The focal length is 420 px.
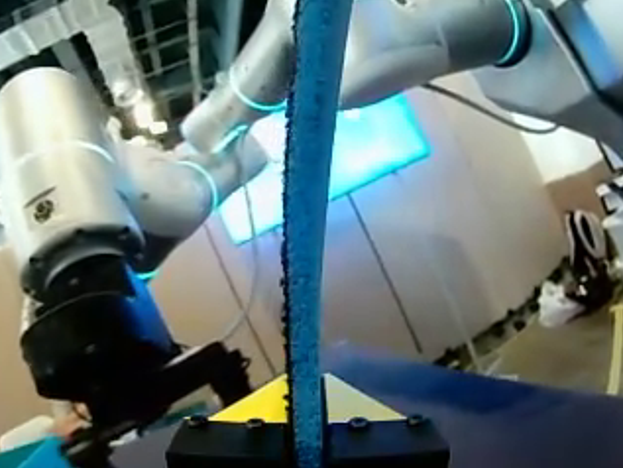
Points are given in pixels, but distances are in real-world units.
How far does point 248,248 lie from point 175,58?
15.867 ft

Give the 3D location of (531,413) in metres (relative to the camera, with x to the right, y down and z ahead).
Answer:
(0.231, 0.191, 0.364)

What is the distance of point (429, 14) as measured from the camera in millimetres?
401

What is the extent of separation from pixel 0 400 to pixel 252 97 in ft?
8.279

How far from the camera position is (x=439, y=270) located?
7.698 feet

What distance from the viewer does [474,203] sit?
245.5 cm

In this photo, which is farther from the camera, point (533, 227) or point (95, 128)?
point (533, 227)

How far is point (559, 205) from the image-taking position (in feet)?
8.669

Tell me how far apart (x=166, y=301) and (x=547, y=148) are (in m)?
2.715

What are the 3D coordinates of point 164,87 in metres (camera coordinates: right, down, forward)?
(-2.388, -2.354, 6.134)

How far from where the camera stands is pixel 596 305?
1.968 meters

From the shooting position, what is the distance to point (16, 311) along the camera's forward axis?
223.8cm

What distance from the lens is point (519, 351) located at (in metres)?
2.051

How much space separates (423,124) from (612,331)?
1.613m

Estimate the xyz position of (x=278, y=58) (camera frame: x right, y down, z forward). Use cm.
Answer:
(-4.1, -21.4, 47.4)

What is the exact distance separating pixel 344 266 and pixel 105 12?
3.933 m

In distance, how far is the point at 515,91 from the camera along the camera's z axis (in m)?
0.523

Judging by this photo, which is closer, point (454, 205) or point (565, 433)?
point (565, 433)

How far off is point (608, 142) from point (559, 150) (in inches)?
94.89

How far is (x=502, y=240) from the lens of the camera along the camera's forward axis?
249.6cm

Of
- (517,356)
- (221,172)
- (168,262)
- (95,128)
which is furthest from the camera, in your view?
(168,262)

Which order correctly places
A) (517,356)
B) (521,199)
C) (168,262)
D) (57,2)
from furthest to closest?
(57,2)
(521,199)
(168,262)
(517,356)

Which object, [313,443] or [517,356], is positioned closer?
[313,443]
